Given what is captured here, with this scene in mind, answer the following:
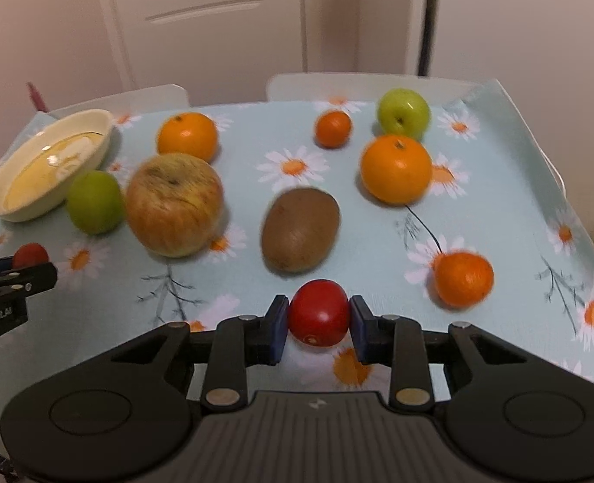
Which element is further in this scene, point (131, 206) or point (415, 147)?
point (415, 147)

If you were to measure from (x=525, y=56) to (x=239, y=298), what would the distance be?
0.50 metres

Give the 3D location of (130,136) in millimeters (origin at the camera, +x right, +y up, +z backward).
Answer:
(-210, 128, -352)

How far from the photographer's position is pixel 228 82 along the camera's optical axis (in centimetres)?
120.5

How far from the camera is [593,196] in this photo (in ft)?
1.67

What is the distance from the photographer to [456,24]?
1.052 feet

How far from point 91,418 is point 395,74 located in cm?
54.7

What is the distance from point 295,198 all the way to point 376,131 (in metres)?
0.16

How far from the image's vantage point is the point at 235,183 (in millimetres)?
278

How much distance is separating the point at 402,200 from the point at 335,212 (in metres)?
0.06

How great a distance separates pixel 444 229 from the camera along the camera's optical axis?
0.23 m

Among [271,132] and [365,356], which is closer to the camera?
[365,356]

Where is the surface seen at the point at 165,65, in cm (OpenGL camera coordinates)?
(-56.4, 72.9, -113.8)

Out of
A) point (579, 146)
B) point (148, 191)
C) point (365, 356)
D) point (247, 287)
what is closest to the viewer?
point (365, 356)

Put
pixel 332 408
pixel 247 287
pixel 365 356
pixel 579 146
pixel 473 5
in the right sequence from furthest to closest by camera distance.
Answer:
pixel 579 146
pixel 473 5
pixel 247 287
pixel 365 356
pixel 332 408

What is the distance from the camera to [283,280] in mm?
212

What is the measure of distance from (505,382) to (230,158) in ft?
0.96

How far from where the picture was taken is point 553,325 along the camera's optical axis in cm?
16.6

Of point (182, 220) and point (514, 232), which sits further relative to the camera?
point (514, 232)

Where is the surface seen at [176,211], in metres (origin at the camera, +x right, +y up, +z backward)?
(-0.073, 0.018, -0.187)

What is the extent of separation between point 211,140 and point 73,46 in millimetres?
1118

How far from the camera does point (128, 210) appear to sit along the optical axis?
0.618 ft

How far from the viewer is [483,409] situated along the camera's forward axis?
0.05 meters
